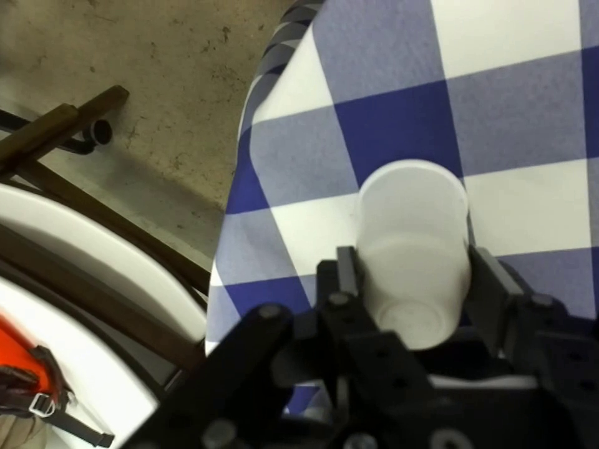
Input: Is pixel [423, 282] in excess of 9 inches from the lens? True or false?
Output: False.
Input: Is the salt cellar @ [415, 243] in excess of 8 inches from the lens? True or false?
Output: False.
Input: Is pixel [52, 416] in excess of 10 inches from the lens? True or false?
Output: True.
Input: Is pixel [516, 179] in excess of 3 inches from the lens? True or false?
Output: True.
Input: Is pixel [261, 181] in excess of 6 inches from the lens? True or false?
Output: True.
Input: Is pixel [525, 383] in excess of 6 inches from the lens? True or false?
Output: False.
